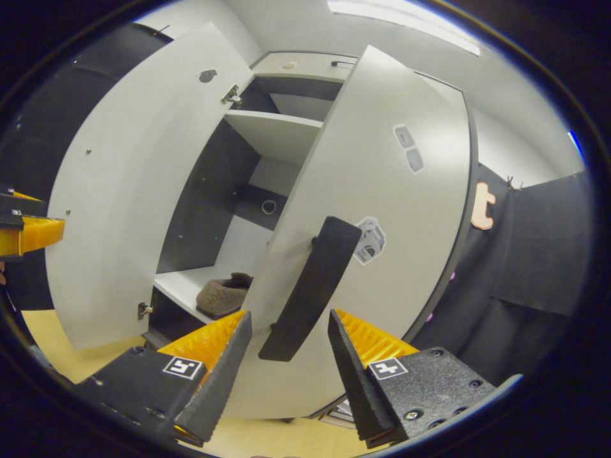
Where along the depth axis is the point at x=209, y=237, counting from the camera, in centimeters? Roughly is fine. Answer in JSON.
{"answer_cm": 54}
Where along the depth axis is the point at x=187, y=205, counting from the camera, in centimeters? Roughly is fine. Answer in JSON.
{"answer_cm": 40}
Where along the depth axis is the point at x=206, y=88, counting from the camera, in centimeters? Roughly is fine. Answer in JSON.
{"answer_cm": 26}
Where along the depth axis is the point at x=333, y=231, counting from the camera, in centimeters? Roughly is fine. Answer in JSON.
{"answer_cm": 15}
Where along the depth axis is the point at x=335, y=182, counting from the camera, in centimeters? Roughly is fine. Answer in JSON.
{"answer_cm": 20}
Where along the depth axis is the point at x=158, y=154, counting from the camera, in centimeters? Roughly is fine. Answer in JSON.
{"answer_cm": 25}
